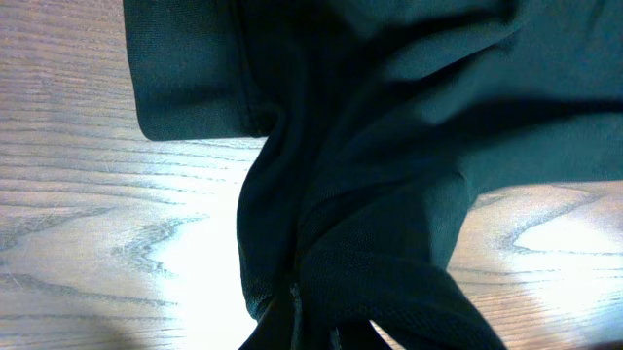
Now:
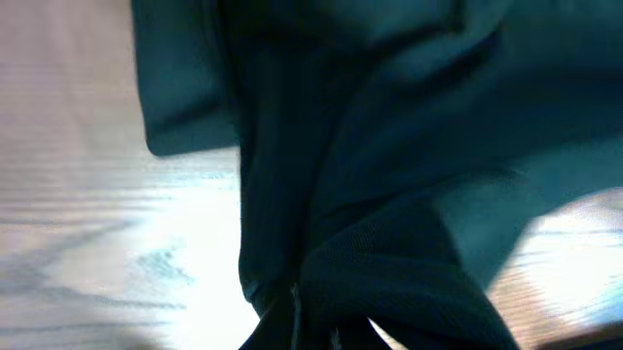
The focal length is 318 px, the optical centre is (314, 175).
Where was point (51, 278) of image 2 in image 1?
[11, 264]
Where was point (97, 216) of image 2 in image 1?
[65, 199]
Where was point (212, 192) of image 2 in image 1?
[200, 181]
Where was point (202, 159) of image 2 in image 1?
[191, 144]
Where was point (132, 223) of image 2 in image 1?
[105, 209]
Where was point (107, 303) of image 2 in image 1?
[75, 295]
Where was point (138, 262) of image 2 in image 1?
[112, 253]
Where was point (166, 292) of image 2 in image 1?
[144, 287]
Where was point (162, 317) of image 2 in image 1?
[137, 312]
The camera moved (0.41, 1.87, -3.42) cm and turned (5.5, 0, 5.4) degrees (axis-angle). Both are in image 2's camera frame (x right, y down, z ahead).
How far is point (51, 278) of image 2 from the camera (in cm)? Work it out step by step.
In image 1: (11, 264)
Lens distortion: small
Corrected for the turn = (11, 264) rotated by (-5.5, 0, -5.4) degrees = (11, 328)
Disparity in y = 328 - 278 = 50 px
Pixels from centre = 328 - 175 = 153 px
Depth = (focal length × move down - pixels from centre × move ahead) / disparity = (318 × 1.87 - 153 × (-3.42)) / 50 = (594.66 - (-523.26)) / 50 = 1117.92 / 50 = 22.4 cm
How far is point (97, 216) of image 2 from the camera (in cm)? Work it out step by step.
In image 1: (65, 199)
Lens distortion: small
Corrected for the turn = (65, 199) rotated by (-5.5, 0, -5.4) degrees = (66, 254)
Disparity in y = 254 - 216 = 38 px
Pixels from centre = 254 - 175 = 79 px
Depth = (focal length × move down - pixels from centre × move ahead) / disparity = (318 × 1.87 - 79 × (-3.42)) / 38 = (594.66 - (-270.18)) / 38 = 864.84 / 38 = 22.8 cm
